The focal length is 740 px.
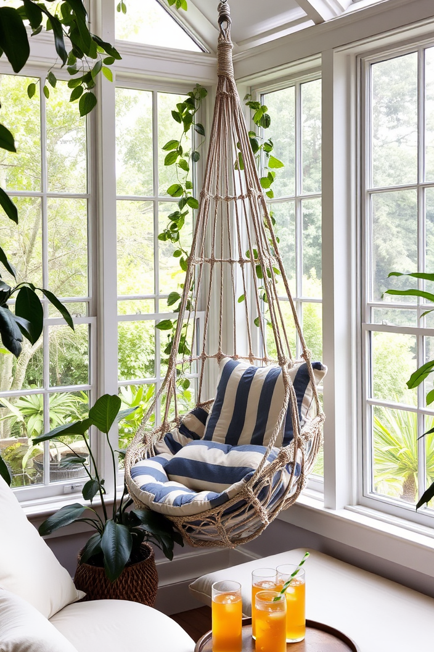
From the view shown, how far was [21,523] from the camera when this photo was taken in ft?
7.63

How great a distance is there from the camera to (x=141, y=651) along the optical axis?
2090 millimetres

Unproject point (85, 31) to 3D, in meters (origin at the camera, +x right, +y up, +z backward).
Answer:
(-0.21, 0.46, -1.14)

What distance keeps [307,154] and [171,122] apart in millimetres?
753

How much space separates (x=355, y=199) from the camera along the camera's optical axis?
3.12 meters

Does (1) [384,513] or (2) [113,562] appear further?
(1) [384,513]

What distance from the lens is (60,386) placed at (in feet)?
11.1

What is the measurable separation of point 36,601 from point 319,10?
8.21 feet

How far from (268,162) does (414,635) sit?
214cm

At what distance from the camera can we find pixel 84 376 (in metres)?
3.45

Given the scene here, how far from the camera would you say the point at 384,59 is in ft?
9.78

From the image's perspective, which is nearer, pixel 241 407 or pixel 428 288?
pixel 428 288

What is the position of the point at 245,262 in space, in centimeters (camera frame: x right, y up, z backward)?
(12, 28, -318)

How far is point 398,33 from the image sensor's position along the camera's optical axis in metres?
2.79

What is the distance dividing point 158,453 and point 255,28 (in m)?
2.09

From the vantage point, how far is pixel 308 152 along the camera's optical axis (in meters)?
3.40

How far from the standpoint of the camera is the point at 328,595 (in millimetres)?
2640

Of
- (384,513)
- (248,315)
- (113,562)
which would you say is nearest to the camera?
(113,562)

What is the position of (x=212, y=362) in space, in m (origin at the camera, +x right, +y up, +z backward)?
(-0.02, -0.19, -3.88)

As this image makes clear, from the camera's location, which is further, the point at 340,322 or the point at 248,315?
the point at 248,315

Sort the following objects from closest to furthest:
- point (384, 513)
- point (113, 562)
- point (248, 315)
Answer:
point (113, 562) < point (384, 513) < point (248, 315)

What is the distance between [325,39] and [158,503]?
2008 millimetres

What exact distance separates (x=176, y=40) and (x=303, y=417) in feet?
6.81
